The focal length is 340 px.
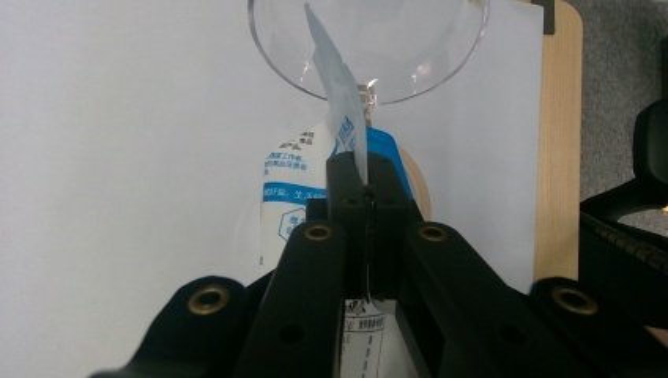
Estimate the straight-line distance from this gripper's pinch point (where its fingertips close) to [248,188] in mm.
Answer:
157

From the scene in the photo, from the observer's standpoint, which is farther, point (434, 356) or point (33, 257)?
point (33, 257)

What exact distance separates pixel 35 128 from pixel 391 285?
30.2 centimetres

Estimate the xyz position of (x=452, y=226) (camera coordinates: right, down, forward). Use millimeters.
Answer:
(87, 27, 250)

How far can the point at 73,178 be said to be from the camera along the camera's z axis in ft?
0.82

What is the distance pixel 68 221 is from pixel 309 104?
0.637 ft

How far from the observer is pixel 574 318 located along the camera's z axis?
0.06m

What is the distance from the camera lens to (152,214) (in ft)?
0.81

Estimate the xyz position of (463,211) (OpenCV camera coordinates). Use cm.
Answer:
(9.6, 1.7, 25.2)

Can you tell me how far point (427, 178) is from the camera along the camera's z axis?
0.839 ft

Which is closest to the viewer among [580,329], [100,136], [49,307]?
[580,329]

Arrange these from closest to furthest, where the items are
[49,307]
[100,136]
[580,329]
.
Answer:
[580,329] → [49,307] → [100,136]

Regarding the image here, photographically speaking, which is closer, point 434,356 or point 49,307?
point 434,356

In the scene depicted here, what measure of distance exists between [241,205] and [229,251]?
1.32 inches

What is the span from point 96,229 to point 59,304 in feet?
0.18

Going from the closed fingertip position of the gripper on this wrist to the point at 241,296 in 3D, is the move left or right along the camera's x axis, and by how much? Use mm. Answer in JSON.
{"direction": "left", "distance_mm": 27}

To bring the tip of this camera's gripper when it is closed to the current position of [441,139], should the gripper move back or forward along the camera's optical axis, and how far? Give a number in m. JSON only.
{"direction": "forward", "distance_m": 0.151}

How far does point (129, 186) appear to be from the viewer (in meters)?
0.25

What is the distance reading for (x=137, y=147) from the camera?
255mm

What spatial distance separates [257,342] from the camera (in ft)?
0.17

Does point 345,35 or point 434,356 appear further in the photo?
point 345,35

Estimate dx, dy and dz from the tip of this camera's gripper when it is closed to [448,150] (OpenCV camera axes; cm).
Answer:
(7.8, -3.2, 14.9)

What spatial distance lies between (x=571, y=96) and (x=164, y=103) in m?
0.34

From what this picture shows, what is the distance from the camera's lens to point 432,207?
0.827 feet

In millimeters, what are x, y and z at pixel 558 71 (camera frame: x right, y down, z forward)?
(195, -102, 294)

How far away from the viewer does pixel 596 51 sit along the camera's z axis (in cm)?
102.2

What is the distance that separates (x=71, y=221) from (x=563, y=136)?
0.39 metres
